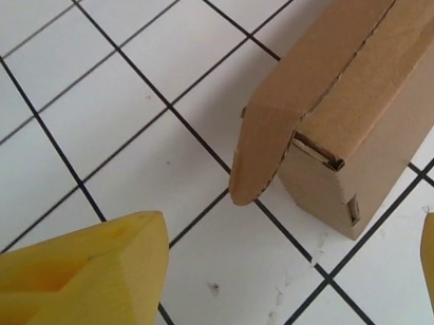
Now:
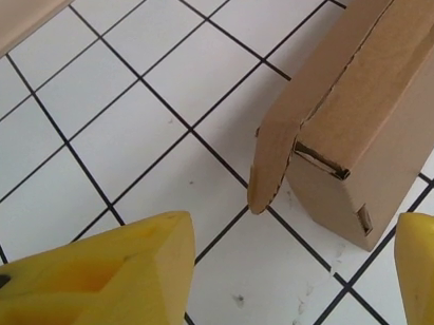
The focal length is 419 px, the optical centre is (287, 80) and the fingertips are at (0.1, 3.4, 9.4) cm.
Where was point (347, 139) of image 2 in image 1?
[344, 126]
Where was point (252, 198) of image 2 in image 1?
[235, 186]
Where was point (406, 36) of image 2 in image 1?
[413, 14]
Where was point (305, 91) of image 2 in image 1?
[302, 76]
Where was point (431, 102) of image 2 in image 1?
[430, 91]
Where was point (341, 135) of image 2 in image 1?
[337, 121]
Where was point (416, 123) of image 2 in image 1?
[413, 113]
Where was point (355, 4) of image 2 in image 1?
out of view
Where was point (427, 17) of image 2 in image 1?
out of view
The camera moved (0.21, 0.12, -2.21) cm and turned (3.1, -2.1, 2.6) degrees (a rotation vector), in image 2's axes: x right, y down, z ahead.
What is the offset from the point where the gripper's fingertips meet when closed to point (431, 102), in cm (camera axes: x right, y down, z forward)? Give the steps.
Match in image 1: (430, 91)
Lens distortion: small
Corrected for the turn = (430, 91) rotated by (-3.1, 2.1, -2.6) degrees = (449, 107)
Parallax in x = 449 - 431 = 18 px
Pixels from centre = 449 - 287 = 162 px
Depth = (focal length * move right - pixels from centre * move ahead) / parallax = (419 * 0.21 - 162 * (-2.21)) / 18 = (87.99 - (-358.02)) / 18 = 446.01 / 18 = 24.8 cm
Right of the camera = (x - centre x) * depth / focal length = (431 - 287) * 24.8 / 419 = 8.5 cm
Down from the camera = (y - centre y) * depth / focal length = (102 - 80) * 24.8 / 419 = 1.3 cm
From the fingertips = (right, down, depth) - fingertips = (8.5, 1.3, 24.8) - (0.1, 3.4, 9.4) = (8.4, -2.1, 15.4) cm
Would closing now pinch that exact spot? no
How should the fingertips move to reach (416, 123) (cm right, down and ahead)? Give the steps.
Match in image 1: (413, 113)
Lens distortion: small
Corrected for the turn = (413, 113) rotated by (-3.1, 2.1, -2.6) degrees = (433, 130)
Parallax in x = 433 - 416 = 17 px
Pixels from centre = 433 - 287 = 146 px
Depth = (focal length * move right - pixels from centre * move ahead) / parallax = (419 * 0.21 - 146 * (-2.21)) / 17 = (87.99 - (-322.66)) / 17 = 410.65 / 17 = 24.2 cm
Right of the camera = (x - centre x) * depth / focal length = (416 - 287) * 24.2 / 419 = 7.5 cm
Down from the camera = (y - centre y) * depth / focal length = (123 - 80) * 24.2 / 419 = 2.5 cm
From the fingertips = (right, down, depth) - fingertips = (7.5, 2.5, 24.2) - (0.1, 3.4, 9.4) = (7.4, -0.9, 14.8) cm
Would closing now pinch that exact spot? no
